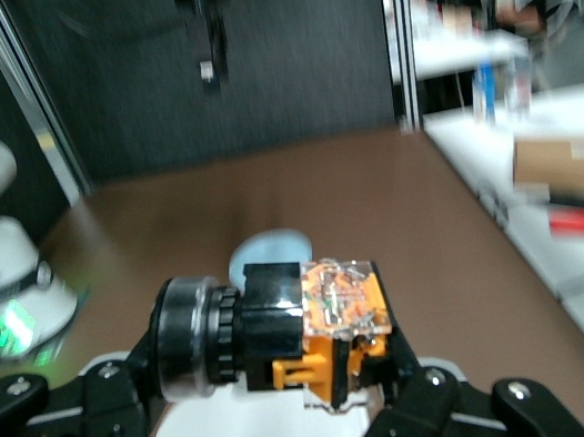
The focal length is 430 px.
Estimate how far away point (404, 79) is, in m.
1.40
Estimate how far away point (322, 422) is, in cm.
45.6
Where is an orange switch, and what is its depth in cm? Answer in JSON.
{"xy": [319, 332], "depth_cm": 11.3}
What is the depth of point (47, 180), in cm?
141.8
